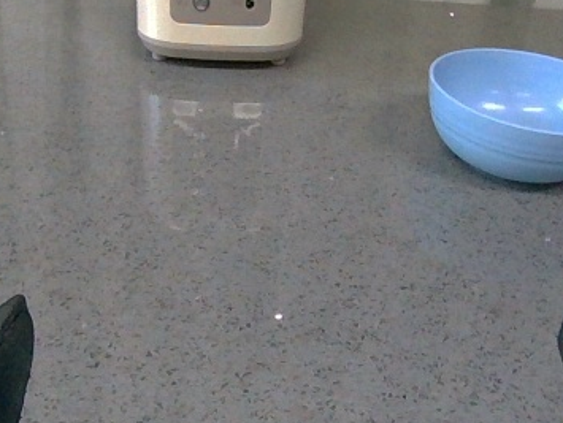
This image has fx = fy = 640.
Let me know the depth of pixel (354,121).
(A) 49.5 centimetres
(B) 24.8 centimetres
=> (A) 49.5 centimetres
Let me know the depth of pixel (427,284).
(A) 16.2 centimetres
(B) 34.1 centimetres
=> (B) 34.1 centimetres
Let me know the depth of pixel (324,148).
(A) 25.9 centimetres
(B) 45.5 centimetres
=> (B) 45.5 centimetres
